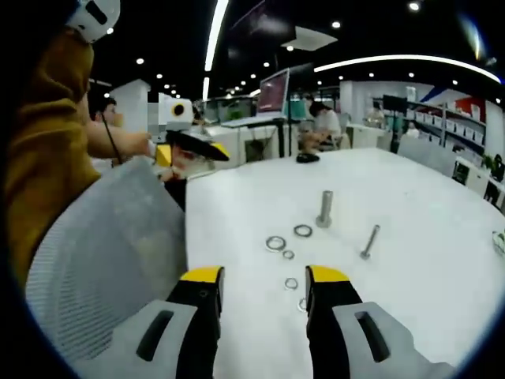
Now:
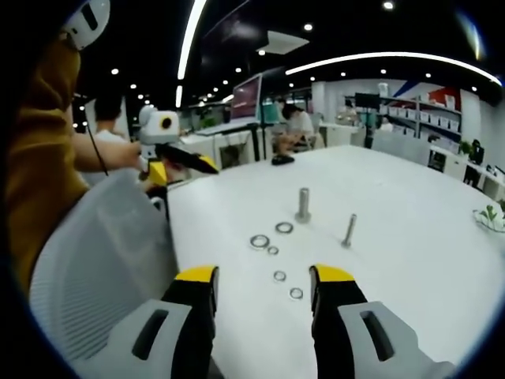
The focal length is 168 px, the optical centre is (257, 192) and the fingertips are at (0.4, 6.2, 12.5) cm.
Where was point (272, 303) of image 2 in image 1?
[282, 311]
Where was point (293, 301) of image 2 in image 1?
[301, 312]
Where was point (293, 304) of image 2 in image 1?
[301, 315]
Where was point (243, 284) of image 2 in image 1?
[253, 288]
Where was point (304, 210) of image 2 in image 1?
[325, 214]
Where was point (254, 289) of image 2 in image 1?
[264, 294]
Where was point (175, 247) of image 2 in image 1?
[188, 242]
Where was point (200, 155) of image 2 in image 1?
[211, 142]
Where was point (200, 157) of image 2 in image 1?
[211, 144]
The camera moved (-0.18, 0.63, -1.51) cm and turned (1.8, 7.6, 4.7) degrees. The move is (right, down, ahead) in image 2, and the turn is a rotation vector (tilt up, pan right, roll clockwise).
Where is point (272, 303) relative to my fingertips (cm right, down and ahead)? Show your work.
Match in image 1: (282, 311)
Lens distortion: too large to triangulate
Depth by eye: about 17.0 cm
Right of the camera: about 1.8 cm
Down from the camera: about 13.3 cm
Offset = (right, down, depth) - fingertips = (1.8, 13.3, 17.0) - (0.4, 6.2, 12.5) = (1.4, 7.1, 4.5) cm
If I closed now, would that point be between the fingertips? no
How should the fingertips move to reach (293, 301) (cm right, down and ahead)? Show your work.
Match in image 1: (301, 312)
Lens distortion: too large to triangulate
Depth by eye: about 16.9 cm
Right of the camera: about 4.3 cm
Down from the camera: about 13.2 cm
Offset = (right, down, depth) - fingertips = (4.3, 13.2, 16.9) - (0.4, 6.2, 12.5) = (3.9, 7.0, 4.4) cm
If I closed now, would that point be between the fingertips? no
